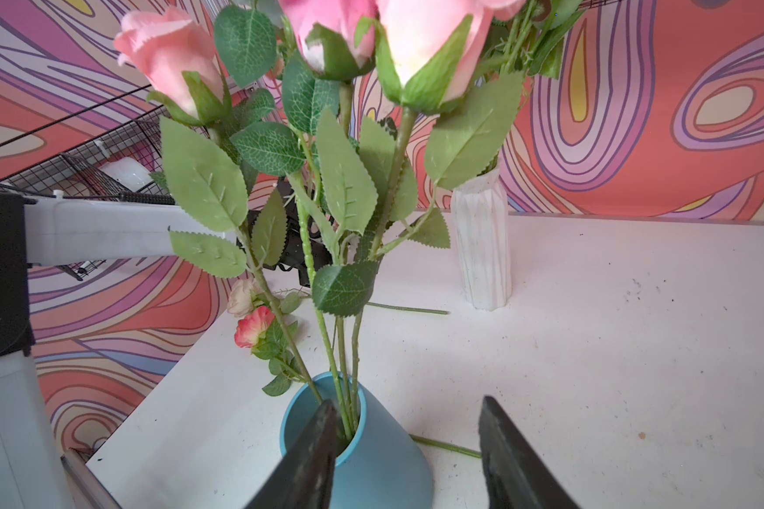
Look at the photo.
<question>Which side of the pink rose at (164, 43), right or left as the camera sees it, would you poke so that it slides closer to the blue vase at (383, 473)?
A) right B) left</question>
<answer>B)</answer>
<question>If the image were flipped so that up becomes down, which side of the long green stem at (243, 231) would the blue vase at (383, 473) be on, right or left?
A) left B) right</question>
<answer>B)</answer>
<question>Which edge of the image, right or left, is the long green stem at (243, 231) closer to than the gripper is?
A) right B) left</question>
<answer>B)</answer>
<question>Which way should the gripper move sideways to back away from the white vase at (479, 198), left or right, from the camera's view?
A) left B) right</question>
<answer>A)</answer>
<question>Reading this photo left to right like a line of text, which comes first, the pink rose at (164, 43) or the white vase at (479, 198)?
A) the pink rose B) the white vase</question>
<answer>A)</answer>
